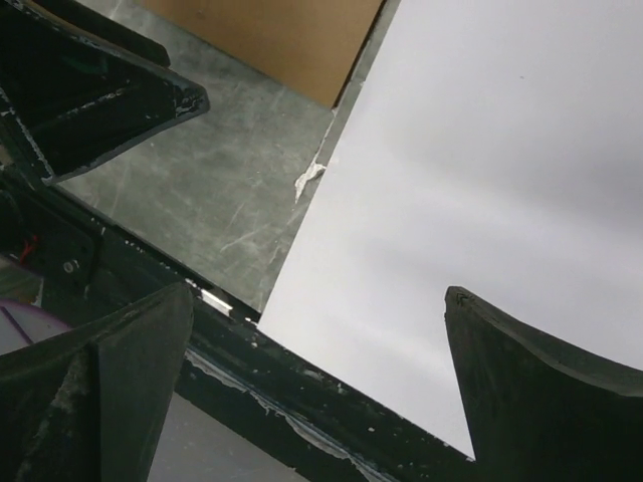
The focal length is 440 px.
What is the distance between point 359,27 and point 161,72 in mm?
125

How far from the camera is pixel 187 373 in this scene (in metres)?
0.398

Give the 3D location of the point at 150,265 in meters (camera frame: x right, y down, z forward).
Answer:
(-0.147, 0.021, 0.379)

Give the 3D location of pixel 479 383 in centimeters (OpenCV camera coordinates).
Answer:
(4.1, 3.7, 11.2)

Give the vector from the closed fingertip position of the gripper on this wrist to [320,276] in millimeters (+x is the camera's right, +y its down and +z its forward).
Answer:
(1, 9, 177)

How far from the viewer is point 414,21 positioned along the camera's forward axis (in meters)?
0.254

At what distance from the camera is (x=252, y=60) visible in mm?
290

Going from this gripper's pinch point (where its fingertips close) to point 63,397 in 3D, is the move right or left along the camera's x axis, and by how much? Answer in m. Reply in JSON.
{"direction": "left", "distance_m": 0.045}

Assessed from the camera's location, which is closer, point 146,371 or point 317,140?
point 146,371

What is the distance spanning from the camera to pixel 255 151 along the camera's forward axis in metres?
0.314

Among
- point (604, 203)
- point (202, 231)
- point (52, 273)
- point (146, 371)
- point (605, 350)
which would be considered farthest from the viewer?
point (52, 273)

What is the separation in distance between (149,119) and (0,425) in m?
0.165

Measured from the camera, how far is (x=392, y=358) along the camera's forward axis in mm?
327

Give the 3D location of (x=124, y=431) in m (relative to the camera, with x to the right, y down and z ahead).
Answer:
(-0.046, 0.044, 0.102)

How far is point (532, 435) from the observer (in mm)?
82

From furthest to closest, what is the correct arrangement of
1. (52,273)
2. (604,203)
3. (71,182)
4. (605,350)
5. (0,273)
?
1. (0,273)
2. (52,273)
3. (71,182)
4. (605,350)
5. (604,203)

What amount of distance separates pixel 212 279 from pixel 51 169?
193 millimetres

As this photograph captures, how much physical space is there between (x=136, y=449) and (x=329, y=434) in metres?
0.290

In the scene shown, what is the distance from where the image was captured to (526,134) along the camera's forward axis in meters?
0.252

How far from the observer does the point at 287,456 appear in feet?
1.279

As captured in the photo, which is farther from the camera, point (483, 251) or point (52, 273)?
point (52, 273)

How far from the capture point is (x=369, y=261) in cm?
31.1

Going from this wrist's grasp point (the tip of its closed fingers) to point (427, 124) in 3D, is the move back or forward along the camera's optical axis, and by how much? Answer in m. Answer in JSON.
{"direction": "forward", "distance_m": 0.119}

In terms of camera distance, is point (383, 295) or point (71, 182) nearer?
point (383, 295)

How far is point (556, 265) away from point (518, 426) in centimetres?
21.1

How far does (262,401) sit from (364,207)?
19.8cm

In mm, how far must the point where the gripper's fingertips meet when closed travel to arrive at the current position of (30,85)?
135
